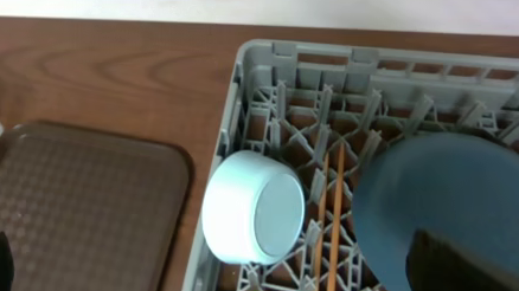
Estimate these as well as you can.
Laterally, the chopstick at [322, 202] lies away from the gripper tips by 13 centimetres right.
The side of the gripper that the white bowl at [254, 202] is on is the right.
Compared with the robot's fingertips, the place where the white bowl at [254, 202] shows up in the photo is higher.
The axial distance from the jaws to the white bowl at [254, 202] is 22 centimetres.
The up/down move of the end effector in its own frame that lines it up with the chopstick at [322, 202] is 20 centimetres down.
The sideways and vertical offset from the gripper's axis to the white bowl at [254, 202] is 4 centimetres right and 14 centimetres down.
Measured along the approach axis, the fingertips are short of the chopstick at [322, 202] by 30 centimetres.
